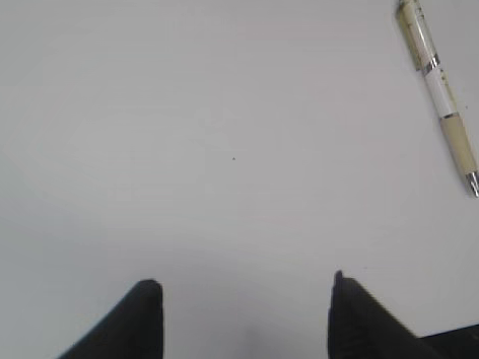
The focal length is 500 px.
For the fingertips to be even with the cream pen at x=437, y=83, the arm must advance 0.223m.
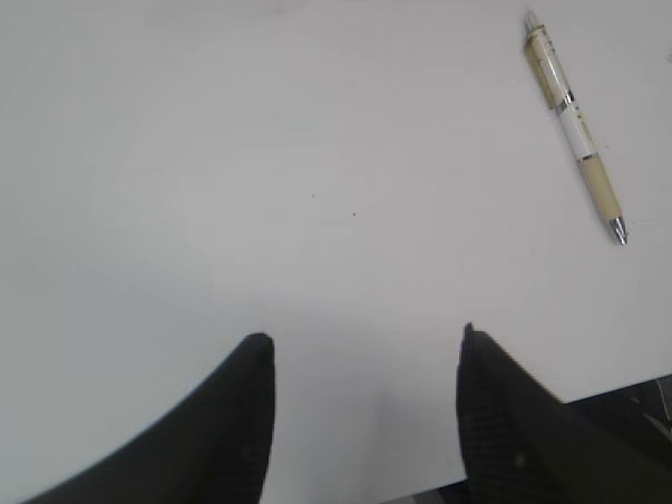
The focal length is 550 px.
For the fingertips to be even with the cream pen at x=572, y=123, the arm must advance 0.224m.
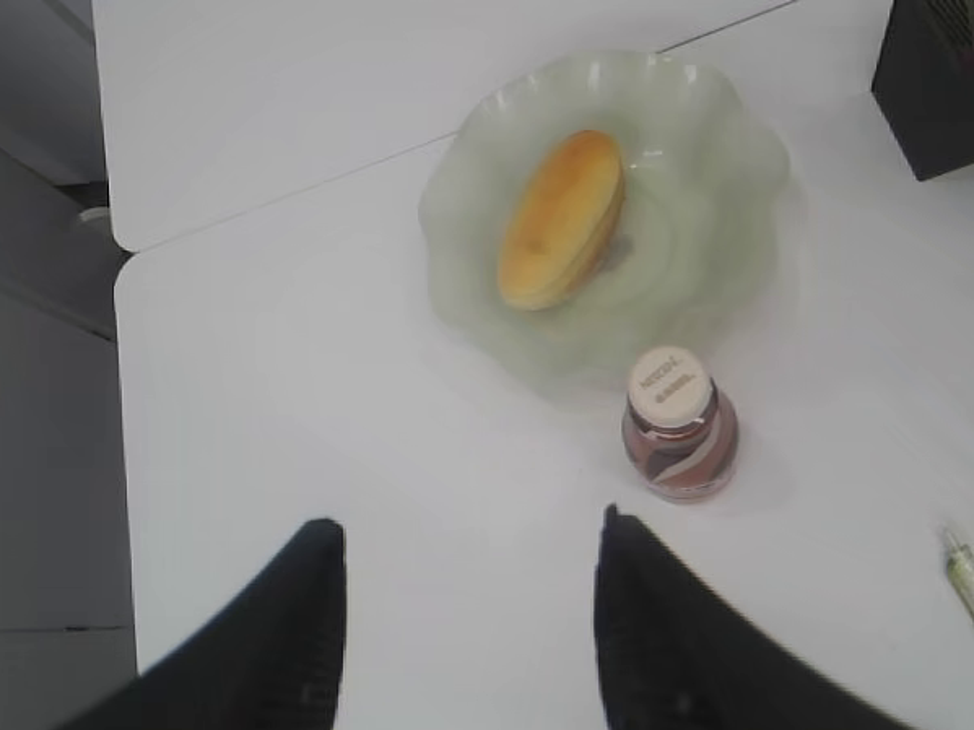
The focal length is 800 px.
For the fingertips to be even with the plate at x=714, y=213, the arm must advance 0.397m.
